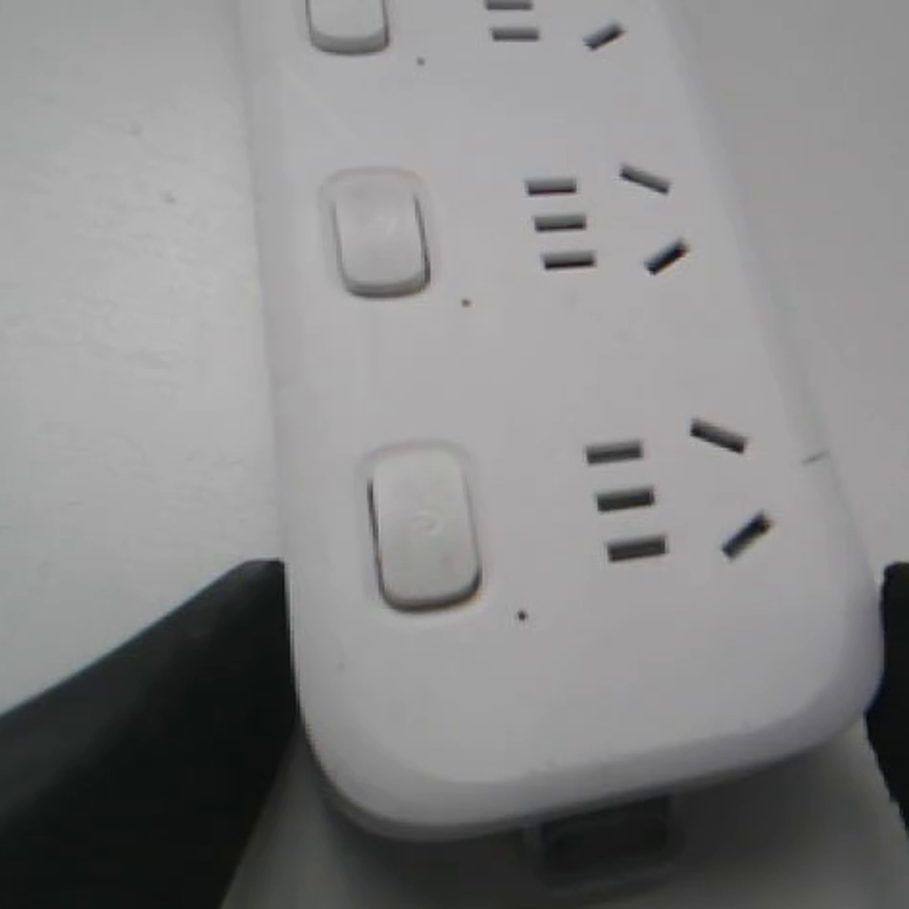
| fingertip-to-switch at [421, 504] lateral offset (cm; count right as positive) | -2.0 |
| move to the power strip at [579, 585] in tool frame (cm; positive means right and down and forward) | (-0.2, -1.5, -0.5) |
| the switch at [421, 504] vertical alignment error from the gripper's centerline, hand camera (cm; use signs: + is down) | -2.4 |
